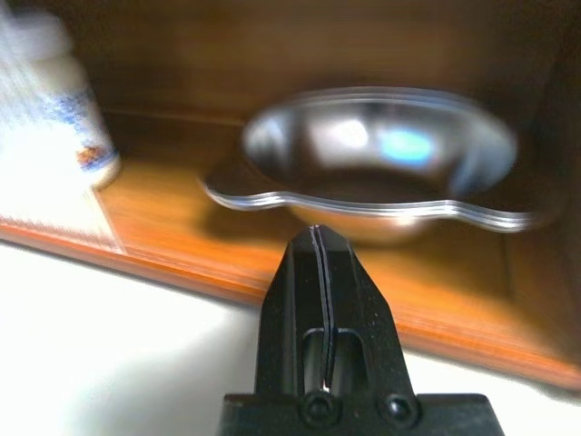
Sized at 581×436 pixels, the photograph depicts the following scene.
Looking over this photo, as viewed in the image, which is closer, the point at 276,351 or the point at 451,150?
the point at 276,351

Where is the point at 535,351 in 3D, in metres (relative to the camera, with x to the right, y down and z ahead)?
(0.095, 0.051, 0.135)

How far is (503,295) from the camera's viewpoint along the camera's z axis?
0.147 metres

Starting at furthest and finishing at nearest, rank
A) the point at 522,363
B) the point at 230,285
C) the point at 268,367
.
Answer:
the point at 230,285
the point at 522,363
the point at 268,367

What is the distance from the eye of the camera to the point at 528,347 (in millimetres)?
134

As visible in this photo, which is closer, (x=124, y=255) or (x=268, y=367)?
(x=268, y=367)

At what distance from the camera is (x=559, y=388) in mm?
140

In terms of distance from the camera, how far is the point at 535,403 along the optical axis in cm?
13.7

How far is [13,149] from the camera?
0.631 feet

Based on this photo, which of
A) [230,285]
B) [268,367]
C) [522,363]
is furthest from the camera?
[230,285]

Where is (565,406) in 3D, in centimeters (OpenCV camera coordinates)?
(10.6, 7.2, 13.6)

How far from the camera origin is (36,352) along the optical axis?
172mm

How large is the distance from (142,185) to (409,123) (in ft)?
0.613

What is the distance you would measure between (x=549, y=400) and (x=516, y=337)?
2.9cm

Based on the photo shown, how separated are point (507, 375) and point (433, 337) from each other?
0.040m

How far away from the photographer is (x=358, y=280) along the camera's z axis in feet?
0.276

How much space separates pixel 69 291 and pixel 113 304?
0.032 metres

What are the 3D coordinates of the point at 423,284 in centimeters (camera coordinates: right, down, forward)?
(5.5, 2.7, 14.2)

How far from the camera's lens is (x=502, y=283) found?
14.6 centimetres

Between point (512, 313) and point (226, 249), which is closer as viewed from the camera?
point (512, 313)

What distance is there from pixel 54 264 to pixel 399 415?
0.228 m

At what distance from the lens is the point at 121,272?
0.694 feet

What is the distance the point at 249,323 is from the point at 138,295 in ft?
0.216
